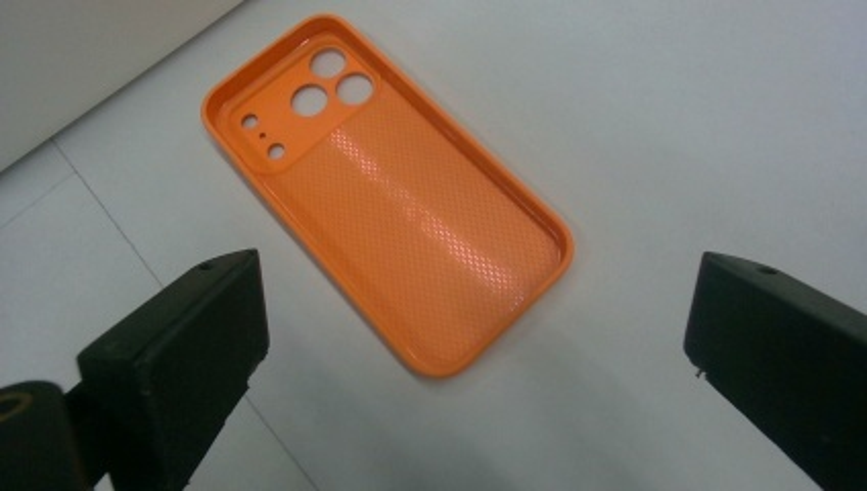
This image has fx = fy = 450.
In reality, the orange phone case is 7.7 cm wide.
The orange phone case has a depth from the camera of 17.1 cm.
